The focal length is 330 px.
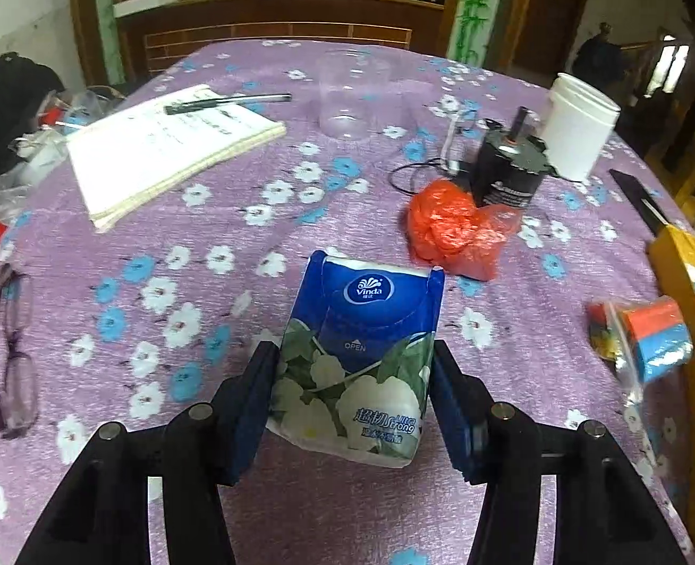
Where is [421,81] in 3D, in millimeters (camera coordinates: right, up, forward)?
(107, 289, 402)

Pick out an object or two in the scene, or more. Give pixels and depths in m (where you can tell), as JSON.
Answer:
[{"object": "pen", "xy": [199, 105], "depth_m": 0.297}, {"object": "purple flowered tablecloth", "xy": [240, 525], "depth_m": 0.106}, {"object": "black motor", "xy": [505, 169], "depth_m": 0.207}, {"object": "white jar", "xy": [579, 126], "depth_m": 0.249}, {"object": "clear cup", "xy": [351, 94]}, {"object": "crumpled orange plastic bag", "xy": [451, 228], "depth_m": 0.183}]

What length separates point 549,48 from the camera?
3.095 metres

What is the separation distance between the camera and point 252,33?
819mm

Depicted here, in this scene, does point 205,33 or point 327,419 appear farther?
point 205,33

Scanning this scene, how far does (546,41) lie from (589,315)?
5142mm

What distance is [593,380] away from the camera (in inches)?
6.24

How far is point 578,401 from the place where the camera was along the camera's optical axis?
0.151 meters

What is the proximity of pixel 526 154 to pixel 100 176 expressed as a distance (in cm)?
35.2

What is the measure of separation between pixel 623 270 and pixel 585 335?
0.105 m

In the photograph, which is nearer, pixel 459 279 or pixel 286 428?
pixel 286 428

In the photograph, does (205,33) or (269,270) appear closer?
(269,270)

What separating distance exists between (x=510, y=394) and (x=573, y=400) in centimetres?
4.6

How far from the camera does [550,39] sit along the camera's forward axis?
298.5 cm

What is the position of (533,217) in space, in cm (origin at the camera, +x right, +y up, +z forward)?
(15.8, 5.4, 24.3)

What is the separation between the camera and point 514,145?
0.210 metres

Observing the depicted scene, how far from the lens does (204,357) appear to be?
15.3 centimetres

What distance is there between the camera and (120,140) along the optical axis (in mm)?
247
